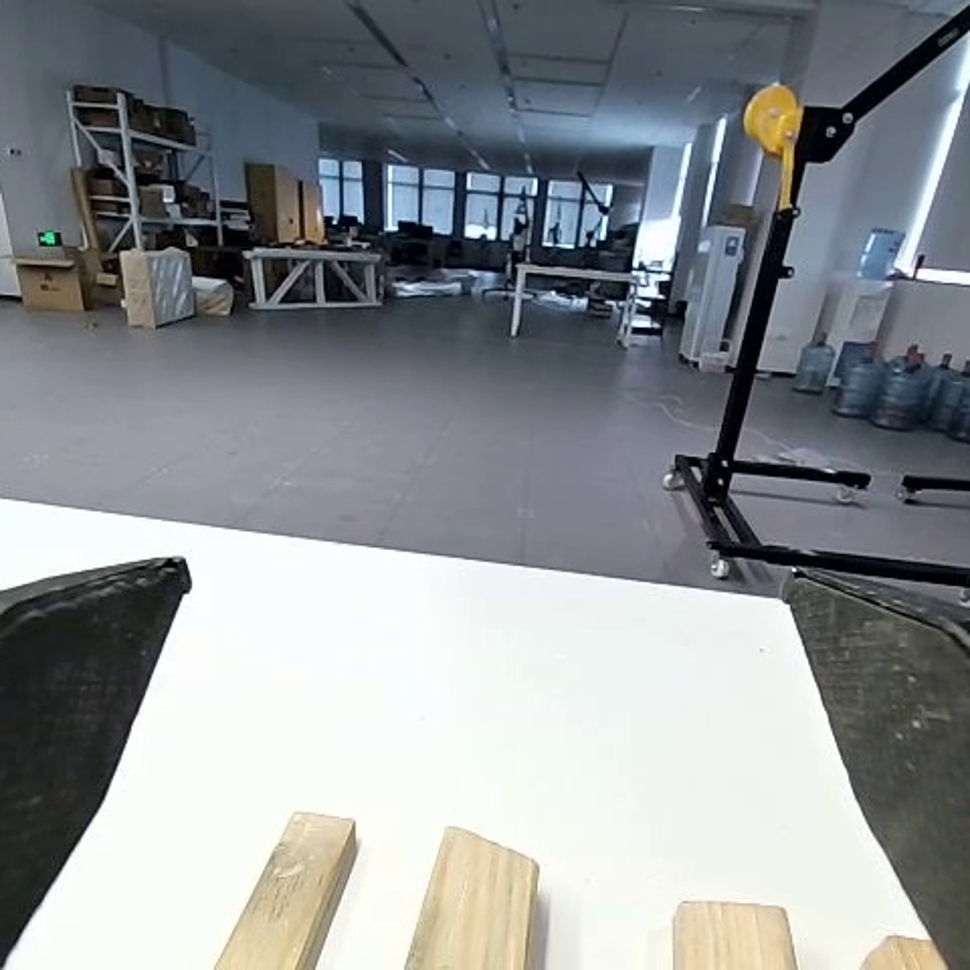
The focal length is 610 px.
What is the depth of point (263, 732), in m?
0.289
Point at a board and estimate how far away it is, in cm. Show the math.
Pixel: (283, 924)
Edges: (257, 883), (331, 916)
Apparent span = √((331 − 257)² + (916 − 883)²) = 81 px
Physical span ≈ 2.8 cm
Depth = focal length × physical span / apparent span = 610 × 2.8 / 81 = 21.1 cm
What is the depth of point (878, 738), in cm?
7.4
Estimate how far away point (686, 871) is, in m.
0.242
